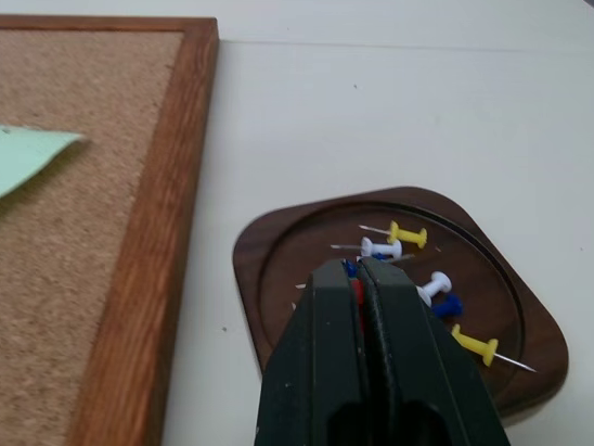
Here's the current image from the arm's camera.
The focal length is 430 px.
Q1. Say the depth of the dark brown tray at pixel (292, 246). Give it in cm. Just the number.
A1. 14.4

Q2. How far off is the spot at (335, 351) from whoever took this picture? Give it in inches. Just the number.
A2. 2.5

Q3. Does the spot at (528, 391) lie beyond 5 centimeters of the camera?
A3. Yes

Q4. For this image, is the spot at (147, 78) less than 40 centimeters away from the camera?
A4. Yes

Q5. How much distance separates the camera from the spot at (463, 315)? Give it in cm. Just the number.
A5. 12.8

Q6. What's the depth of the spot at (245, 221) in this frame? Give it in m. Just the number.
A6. 0.162

